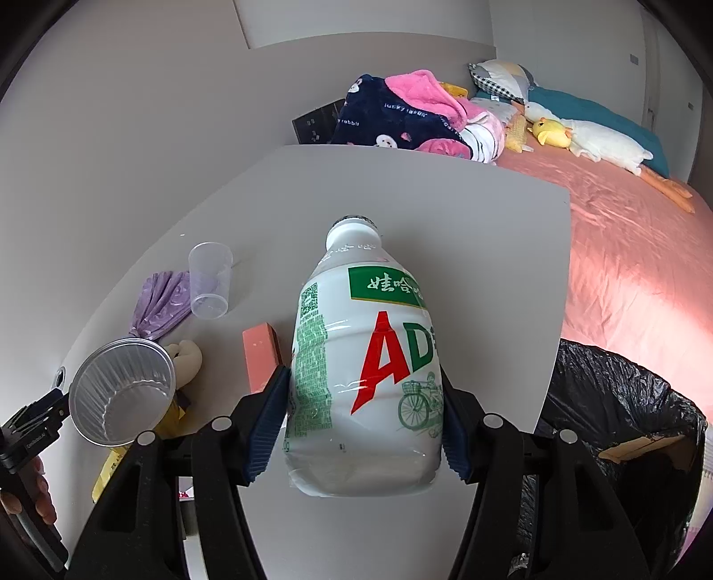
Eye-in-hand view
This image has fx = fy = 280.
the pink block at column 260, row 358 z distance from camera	15.5 cm
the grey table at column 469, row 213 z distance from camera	23.0 cm
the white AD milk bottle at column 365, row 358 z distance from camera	9.1 cm
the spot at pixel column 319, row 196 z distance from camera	29.2 cm
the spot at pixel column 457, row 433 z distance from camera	7.5 cm
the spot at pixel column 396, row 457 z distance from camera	7.8 cm
